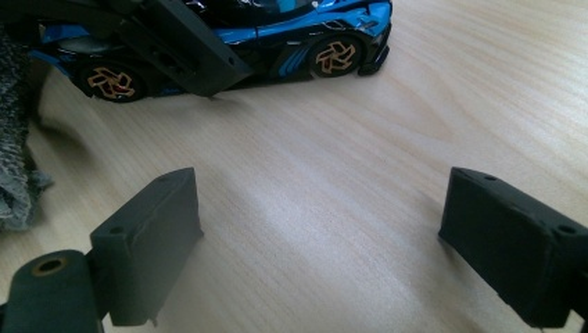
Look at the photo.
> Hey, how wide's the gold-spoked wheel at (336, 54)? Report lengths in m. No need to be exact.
0.02 meters
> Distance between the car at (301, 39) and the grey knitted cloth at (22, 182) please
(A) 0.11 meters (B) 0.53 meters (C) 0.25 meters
A
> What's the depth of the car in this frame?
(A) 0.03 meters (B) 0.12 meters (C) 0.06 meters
B
